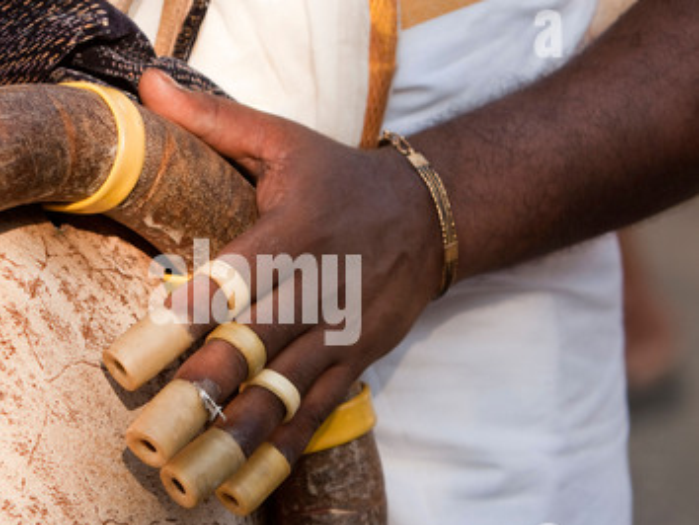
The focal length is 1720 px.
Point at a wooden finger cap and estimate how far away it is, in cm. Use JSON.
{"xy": [166, 423], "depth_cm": 70.4}
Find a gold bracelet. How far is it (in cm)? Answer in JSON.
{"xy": [439, 204], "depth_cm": 85.5}
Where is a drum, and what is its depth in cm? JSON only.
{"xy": [22, 435], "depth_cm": 69.4}
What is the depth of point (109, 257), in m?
0.759
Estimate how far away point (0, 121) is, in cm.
67.4
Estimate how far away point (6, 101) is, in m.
0.682
